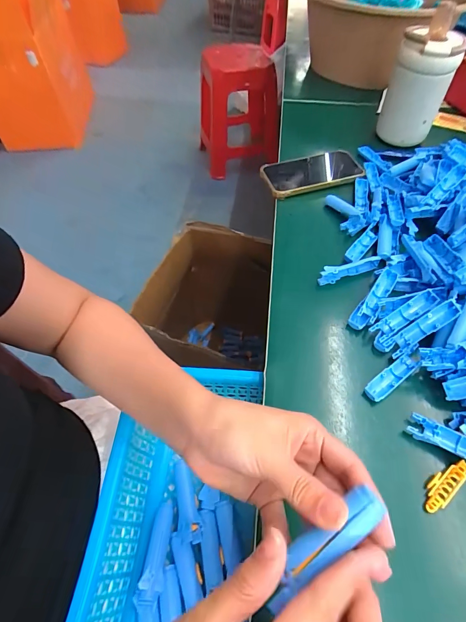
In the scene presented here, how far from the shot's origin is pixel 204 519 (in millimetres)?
325

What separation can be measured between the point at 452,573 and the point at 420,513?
0.132 feet

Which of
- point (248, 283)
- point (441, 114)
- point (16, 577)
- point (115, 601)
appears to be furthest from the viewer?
point (248, 283)

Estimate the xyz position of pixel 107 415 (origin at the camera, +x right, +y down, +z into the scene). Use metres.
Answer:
(-0.145, 0.123, 0.388)

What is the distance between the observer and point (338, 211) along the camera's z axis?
463mm

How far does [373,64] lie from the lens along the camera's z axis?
81.9 centimetres

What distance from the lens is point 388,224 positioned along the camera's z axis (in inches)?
17.15

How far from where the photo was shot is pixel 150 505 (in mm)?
346

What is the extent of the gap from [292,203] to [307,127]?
43.6cm

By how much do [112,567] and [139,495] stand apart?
63 millimetres

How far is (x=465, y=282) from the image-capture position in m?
0.320

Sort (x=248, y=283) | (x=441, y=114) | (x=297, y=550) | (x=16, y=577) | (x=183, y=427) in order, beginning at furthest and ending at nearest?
(x=248, y=283), (x=441, y=114), (x=16, y=577), (x=183, y=427), (x=297, y=550)

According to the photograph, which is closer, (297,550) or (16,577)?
(297,550)

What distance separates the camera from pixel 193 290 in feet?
3.688

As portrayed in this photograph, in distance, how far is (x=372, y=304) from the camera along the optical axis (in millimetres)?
351

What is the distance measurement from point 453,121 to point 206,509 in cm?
81.4

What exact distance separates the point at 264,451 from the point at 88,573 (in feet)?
0.619

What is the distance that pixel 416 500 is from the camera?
0.826 feet

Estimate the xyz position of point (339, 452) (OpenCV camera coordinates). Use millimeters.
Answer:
(66, 88, 198)

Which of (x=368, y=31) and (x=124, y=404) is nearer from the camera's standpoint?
(x=124, y=404)

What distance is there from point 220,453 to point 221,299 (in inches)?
36.85

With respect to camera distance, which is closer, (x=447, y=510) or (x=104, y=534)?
(x=447, y=510)

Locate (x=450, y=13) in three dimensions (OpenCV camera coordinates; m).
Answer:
(0.338, -0.459, 0.514)
